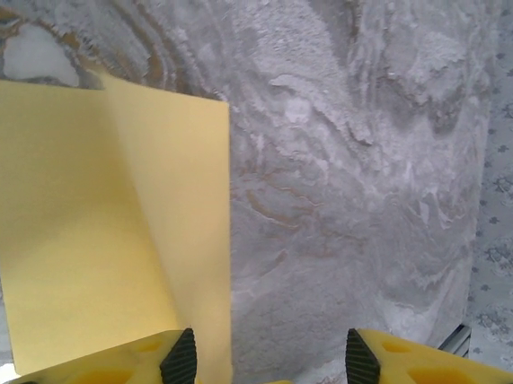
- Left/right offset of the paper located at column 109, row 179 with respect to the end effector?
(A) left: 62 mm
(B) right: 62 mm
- (A) left: 62 mm
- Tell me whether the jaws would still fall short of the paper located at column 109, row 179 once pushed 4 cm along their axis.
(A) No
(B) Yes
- (B) Yes
